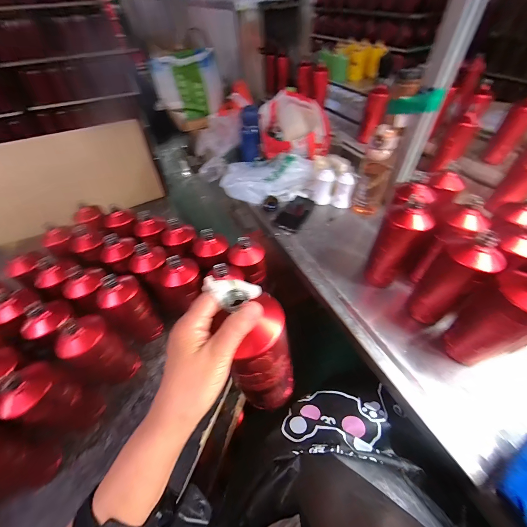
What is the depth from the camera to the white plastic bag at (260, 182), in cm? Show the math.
Opposite edges: (219, 186), (313, 170)
Actual size parallel to the image plane ≈ 30.9 cm
Apparent size = √((313 - 219)² + (186 - 170)²) = 95 px
Focal length ≈ 250 px
Distance = focal length × actual size / apparent size = 250 × 30.9 / 95 = 81.3 cm
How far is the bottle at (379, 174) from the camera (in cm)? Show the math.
Opposite edges: (390, 124), (360, 214)
Actual size parallel to the image plane ≈ 26.2 cm
Apparent size = √((390 - 360)² + (214 - 124)²) = 95 px
Distance = focal length × actual size / apparent size = 250 × 26.2 / 95 = 68.9 cm
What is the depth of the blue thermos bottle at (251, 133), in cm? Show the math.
Opposite edges: (248, 105), (250, 162)
Actual size parallel to the image plane ≈ 19.8 cm
Apparent size = √((250 - 248)² + (162 - 105)²) = 57 px
Distance = focal length × actual size / apparent size = 250 × 19.8 / 57 = 86.8 cm
